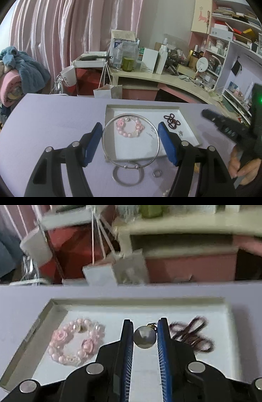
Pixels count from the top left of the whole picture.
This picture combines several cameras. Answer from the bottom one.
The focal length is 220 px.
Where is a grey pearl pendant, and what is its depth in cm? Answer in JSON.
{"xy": [145, 336], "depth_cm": 12.4}
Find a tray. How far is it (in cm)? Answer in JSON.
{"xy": [139, 303], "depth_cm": 34.1}
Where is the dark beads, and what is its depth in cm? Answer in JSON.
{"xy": [192, 331], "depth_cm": 29.1}
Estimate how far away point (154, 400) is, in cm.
21.9
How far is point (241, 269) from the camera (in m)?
0.725
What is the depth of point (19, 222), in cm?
107.8
